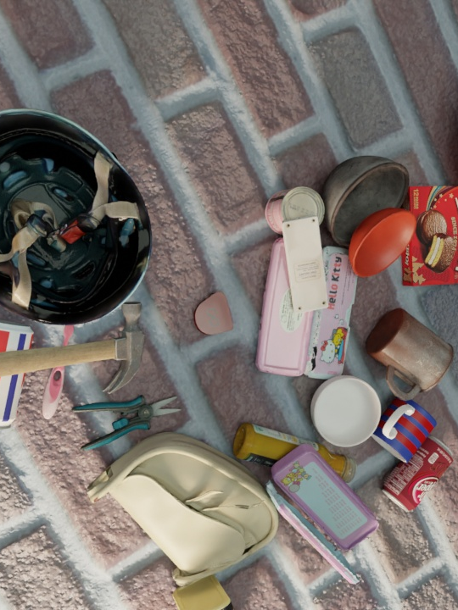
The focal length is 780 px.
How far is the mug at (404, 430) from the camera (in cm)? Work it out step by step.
Edges: (421, 405), (386, 450)
Actual size across the line of sight: about 8.5 cm
Size in pixels = sqrt((421 - 386)^2 + (450 - 405)^2) = 57 px
Distance from the camera = focal length * actual size / size in pixels = 780 * 8.5 / 57 = 116.3 cm
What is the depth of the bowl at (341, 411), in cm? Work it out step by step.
Edges: (345, 375), (345, 448)
Actual size across the line of sight: about 11.0 cm
Size in pixels = 448 - 375 = 73 px
Distance from the camera = focal length * actual size / size in pixels = 780 * 11.0 / 73 = 117.5 cm
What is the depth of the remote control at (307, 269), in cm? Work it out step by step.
Edges: (300, 218), (309, 312)
Actual size across the line of sight: about 13.2 cm
Size in pixels = sqrt((309 - 300)^2 + (312 - 218)^2) = 94 px
Distance from the camera = focal length * actual size / size in pixels = 780 * 13.2 / 94 = 109.5 cm
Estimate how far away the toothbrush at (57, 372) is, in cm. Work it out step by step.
Edges: (69, 324), (45, 418)
Actual size across the line of sight: about 13.1 cm
Size in pixels = sqrt((69 - 45)^2 + (418 - 324)^2) = 97 px
Distance from the camera = focal length * actual size / size in pixels = 780 * 13.1 / 97 = 105.3 cm
